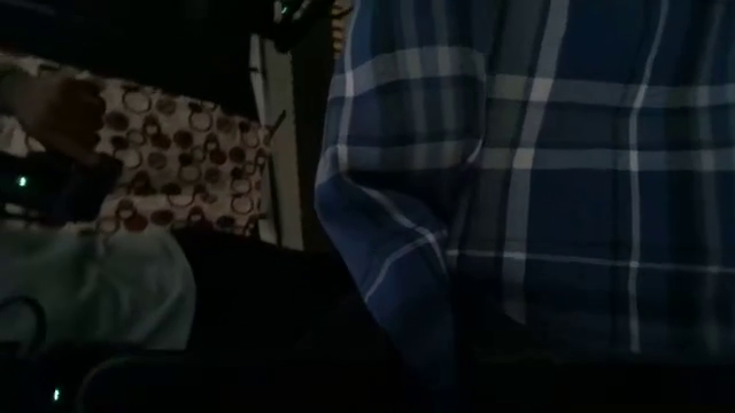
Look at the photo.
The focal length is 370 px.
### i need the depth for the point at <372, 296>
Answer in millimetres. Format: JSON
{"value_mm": 77}

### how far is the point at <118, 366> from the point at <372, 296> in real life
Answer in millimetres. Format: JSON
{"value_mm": 48}

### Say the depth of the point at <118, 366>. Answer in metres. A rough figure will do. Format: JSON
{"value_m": 0.04}

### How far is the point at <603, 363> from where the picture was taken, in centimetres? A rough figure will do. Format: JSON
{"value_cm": 3}

